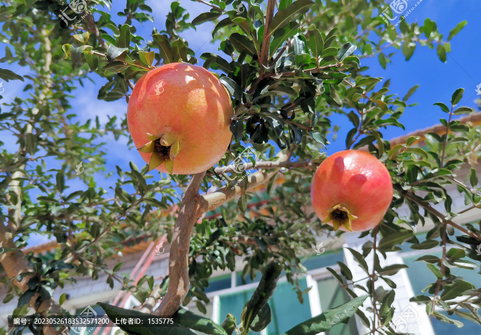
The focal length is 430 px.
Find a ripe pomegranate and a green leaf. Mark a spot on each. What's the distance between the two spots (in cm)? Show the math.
Ripe pomegranate: pixel (180, 118), depth ~ 35.8 cm
Green leaf: pixel (395, 238), depth ~ 50.2 cm
Difference in the image plane ~ 26.1 cm
Depth difference = 50.2 - 35.8 = 14.4 cm
Distance = sqrt(difference in the image plane**2 + depth difference**2) = sqrt(26.1**2 + 14.4**2) = 29.8 cm
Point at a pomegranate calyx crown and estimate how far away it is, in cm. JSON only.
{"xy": [161, 150], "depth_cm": 36.9}
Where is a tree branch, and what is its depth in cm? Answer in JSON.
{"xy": [186, 229], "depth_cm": 47.9}
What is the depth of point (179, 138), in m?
0.361
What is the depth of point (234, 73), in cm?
44.1
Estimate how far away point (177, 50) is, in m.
0.413
